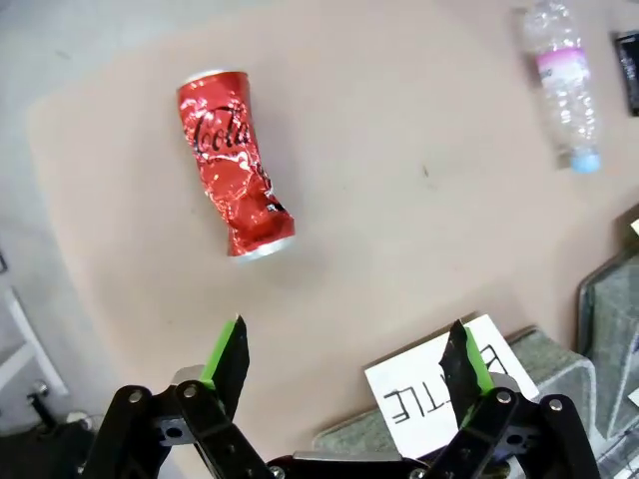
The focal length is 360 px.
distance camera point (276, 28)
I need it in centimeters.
~25.1 centimetres

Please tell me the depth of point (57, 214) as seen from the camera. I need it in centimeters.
~25.6 centimetres

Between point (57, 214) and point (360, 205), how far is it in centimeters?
~26.3 centimetres

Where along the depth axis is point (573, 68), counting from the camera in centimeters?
~24.3 centimetres

